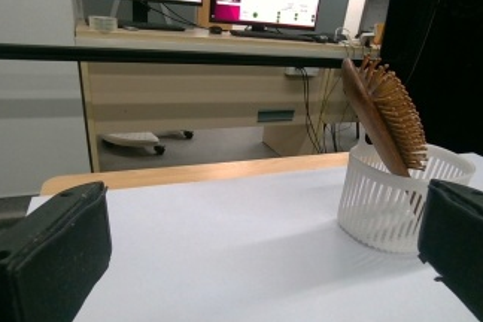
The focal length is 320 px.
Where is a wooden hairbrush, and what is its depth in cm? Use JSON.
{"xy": [377, 94], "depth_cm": 27.1}
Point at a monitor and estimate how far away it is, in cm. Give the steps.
Pixel: (261, 12)
Edges: (210, 12), (316, 12)
Apparent size = 316 - 210 = 106 px
Real size ≈ 58.8 cm
Depth = focal length · real size / apparent size = 320 · 58.8 / 106 = 177.5 cm
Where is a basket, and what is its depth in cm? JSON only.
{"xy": [382, 203], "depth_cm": 32.9}
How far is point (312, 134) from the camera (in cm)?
177.9
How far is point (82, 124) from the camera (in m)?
1.320
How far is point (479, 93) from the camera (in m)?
1.333
